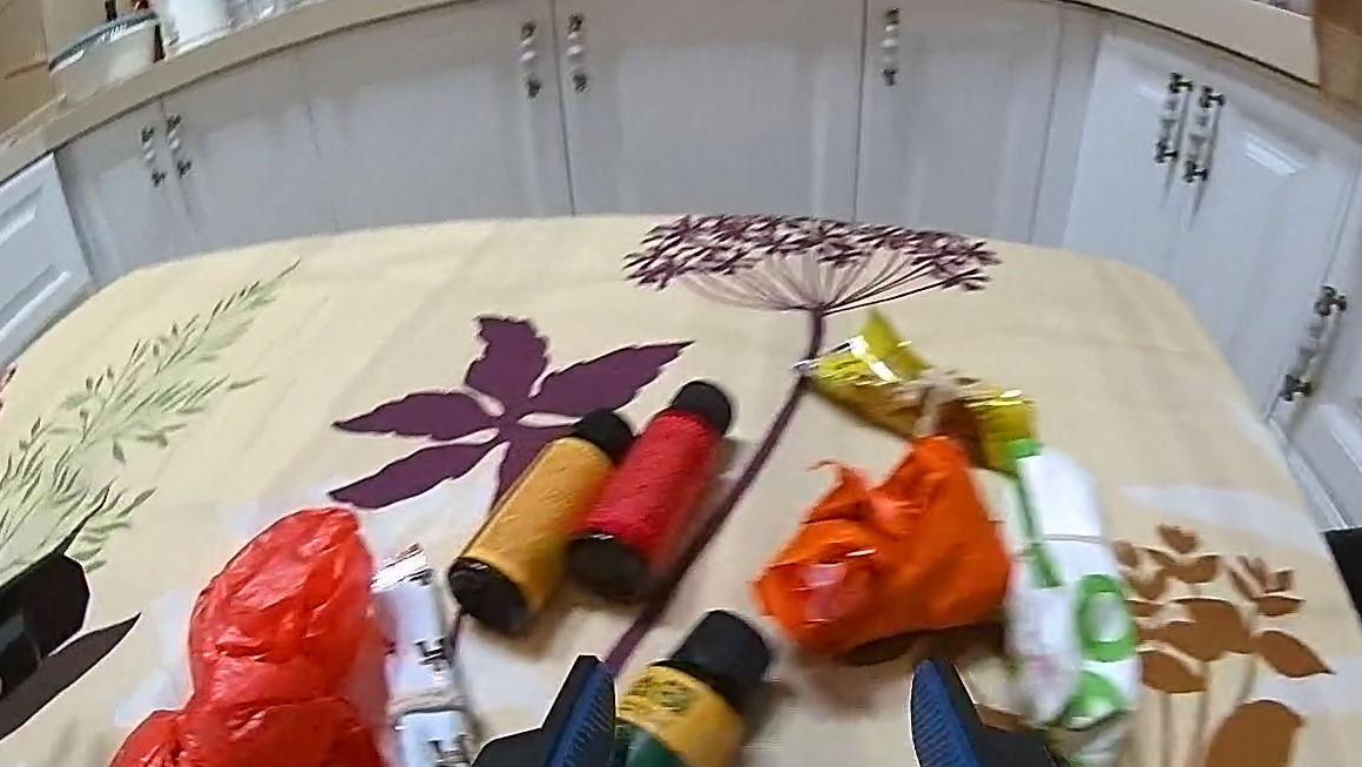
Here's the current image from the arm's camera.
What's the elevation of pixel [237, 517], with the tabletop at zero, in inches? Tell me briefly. Relative to the tabletop, the height of pixel [237, 517] is 0.0 in.
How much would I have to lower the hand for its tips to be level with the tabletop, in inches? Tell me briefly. The fingertips are 0.9 in off the tabletop.
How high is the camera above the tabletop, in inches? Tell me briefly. The camera is 5.4 in above the tabletop.
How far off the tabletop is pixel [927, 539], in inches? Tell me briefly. Relative to the tabletop, the height of pixel [927, 539] is 1.2 in.
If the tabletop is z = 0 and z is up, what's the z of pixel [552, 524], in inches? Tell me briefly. Measured up from the tabletop, pixel [552, 524] is at 0.7 in.
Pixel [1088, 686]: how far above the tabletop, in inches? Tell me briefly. Relative to the tabletop, the height of pixel [1088, 686] is 0.9 in.
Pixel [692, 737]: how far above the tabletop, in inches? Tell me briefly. Pixel [692, 737] is 0.7 in above the tabletop.
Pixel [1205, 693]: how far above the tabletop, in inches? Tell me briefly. Relative to the tabletop, the height of pixel [1205, 693] is 0.0 in.
